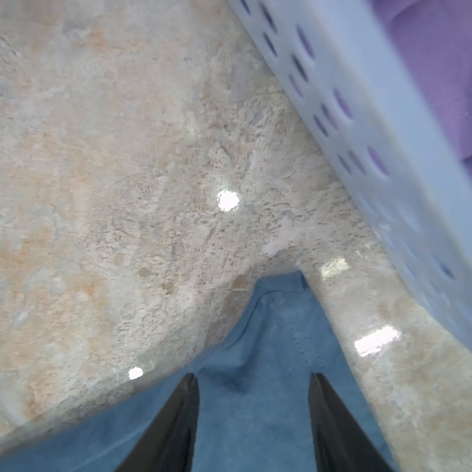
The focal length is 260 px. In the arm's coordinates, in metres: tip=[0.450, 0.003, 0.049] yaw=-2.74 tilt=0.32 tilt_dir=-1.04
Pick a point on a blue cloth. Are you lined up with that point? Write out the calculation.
Blue cloth: at (251, 372)
Spot straight below the gripper: (263, 339)
Gap right in the image ≈ -0.006 m
Gap up in the image ≈ -0.016 m
Image right, in the arm's axes = (cos(yaw), sin(yaw)) = (cos(-2.74), sin(-2.74)) = (-0.920, -0.391)
Image up, in the arm's axes = (-sin(yaw), cos(yaw)) = (0.391, -0.920)
Move = gap right × image right + gap up × image up = -0.006 × (-0.920, -0.391) + (-0.016) × (0.391, -0.920) = (-0.001, 0.017) m
Target = tip + move = (0.450, 0.003) + (-0.001, 0.017) = (0.449, 0.020) m
Length of the move = √((-0.001)² + 0.017²) = 0.017 m
Lined up (within 0.02 m)? 0.017 < 0.02, so yes
